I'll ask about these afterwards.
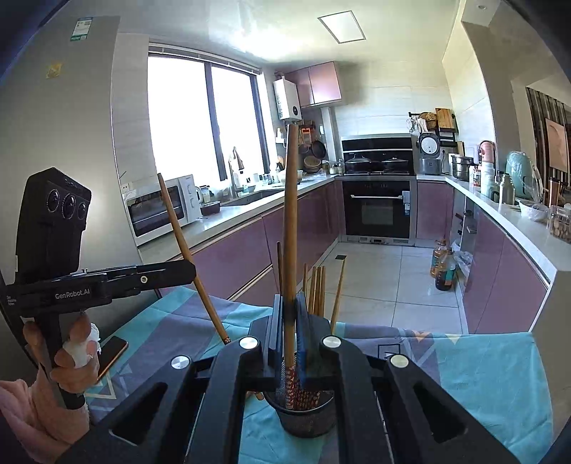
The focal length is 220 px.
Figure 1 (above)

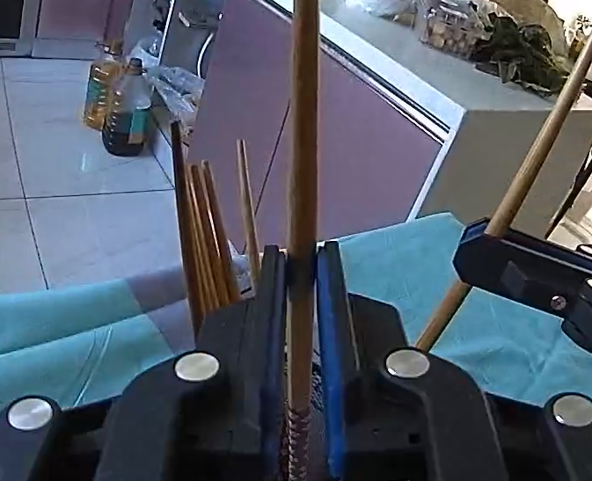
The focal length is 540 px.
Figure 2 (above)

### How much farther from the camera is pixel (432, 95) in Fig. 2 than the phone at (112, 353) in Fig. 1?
0.46 m

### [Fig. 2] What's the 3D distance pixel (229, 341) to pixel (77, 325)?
~0.31 m

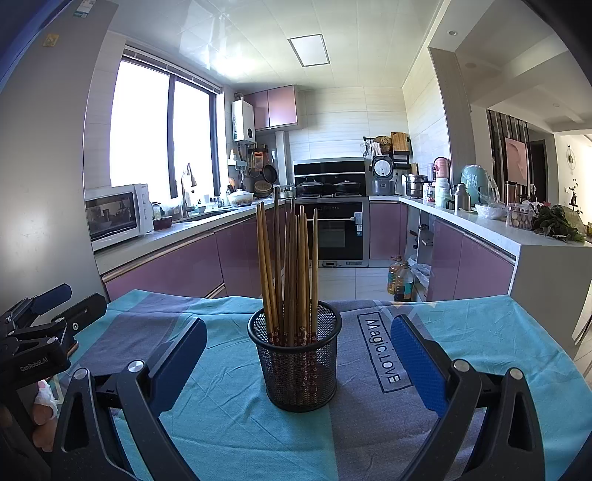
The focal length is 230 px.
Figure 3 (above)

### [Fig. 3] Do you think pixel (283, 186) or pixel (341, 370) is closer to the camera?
pixel (341, 370)

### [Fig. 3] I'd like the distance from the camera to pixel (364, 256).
~2.39 m

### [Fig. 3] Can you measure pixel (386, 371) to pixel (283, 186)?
~2.75 m

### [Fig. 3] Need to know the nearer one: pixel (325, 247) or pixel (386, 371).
pixel (386, 371)

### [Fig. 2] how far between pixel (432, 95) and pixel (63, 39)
~1.95 m

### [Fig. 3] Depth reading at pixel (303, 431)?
~0.17 m

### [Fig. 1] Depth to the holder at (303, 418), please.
~0.18 m

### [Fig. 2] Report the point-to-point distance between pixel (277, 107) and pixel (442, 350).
~0.82 m

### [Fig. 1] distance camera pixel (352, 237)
~2.45 m

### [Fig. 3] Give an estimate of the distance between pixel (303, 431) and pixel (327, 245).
~2.34 m

